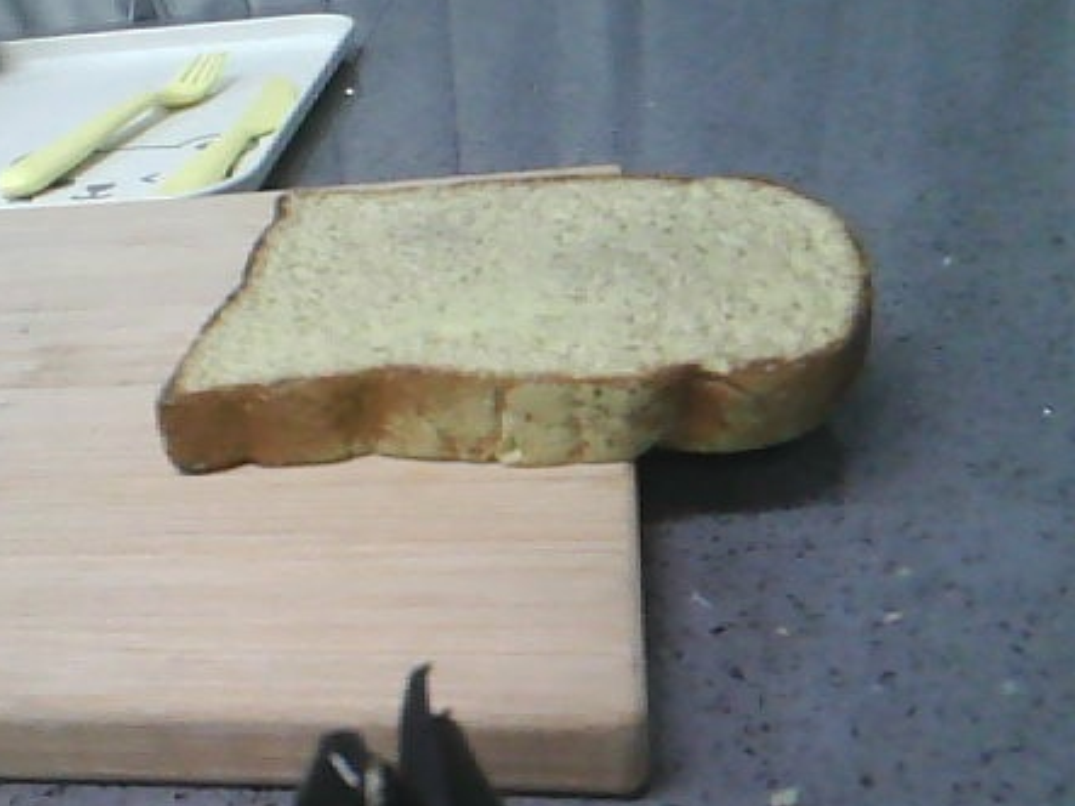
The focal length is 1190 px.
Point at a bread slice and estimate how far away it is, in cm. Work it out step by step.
Pixel: (542, 319)
Endpoints: (206, 325), (870, 315)
Size in pixels = √((870 - 206)² + (325 - 315)²) = 664 px
Physical size ≈ 13.9 cm
Distance from the camera = focal length · physical size / size in pixels = 1190 · 13.9 / 664 = 24.9 cm
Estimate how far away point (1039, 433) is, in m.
0.25
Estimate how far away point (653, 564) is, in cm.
23.2
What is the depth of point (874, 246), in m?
0.34
